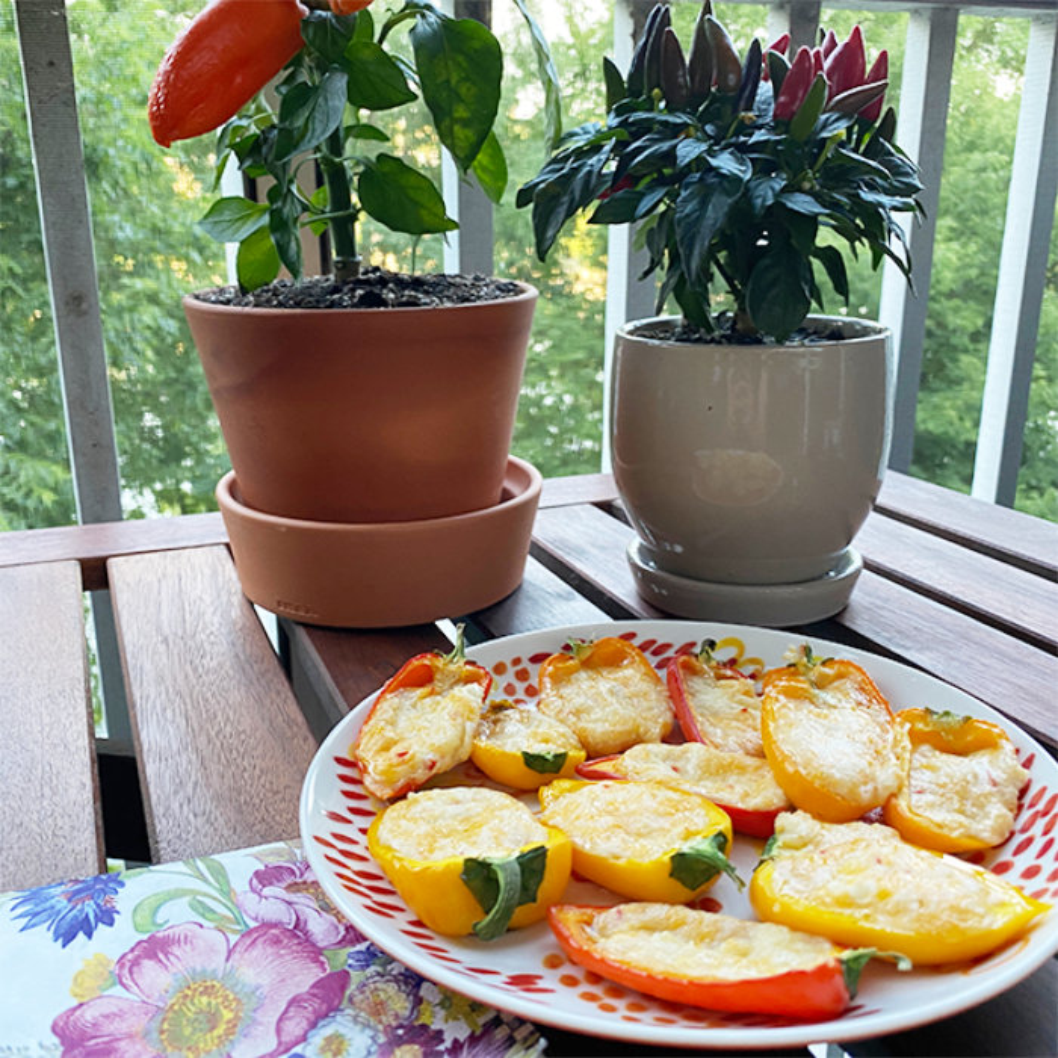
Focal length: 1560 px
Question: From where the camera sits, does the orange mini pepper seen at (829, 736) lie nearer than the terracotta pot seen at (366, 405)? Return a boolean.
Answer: true

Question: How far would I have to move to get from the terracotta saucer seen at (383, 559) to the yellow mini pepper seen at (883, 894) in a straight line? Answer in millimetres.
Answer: Somewhere around 294 mm.

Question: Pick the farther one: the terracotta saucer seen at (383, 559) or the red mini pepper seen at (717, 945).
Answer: The terracotta saucer, by depth.

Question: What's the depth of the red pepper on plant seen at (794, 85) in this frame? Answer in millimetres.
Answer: Close to 605 mm.

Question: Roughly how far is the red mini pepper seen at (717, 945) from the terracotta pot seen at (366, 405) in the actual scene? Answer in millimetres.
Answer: Approximately 300 mm.

